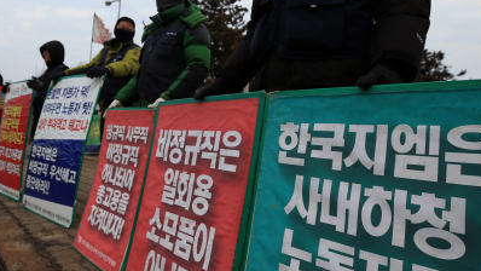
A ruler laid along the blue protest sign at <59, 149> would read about 102 cm.
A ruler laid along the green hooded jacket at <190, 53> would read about 69 cm.
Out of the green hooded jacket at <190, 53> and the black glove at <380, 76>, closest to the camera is the black glove.
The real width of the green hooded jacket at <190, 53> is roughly 48 cm.
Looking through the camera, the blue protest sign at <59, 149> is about 317 cm away.
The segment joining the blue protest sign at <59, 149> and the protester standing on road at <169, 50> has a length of 108 cm.
